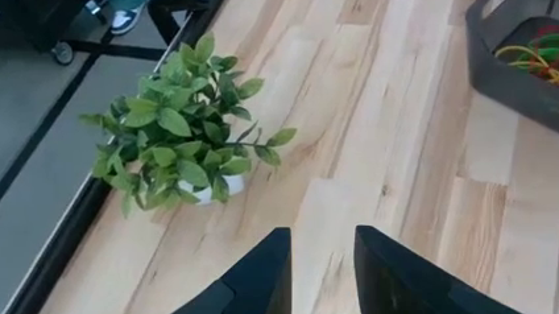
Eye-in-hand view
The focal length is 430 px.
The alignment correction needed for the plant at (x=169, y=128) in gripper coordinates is 9.6cm to the left and 2.0cm down.
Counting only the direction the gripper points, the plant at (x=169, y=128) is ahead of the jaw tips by 20.3cm.
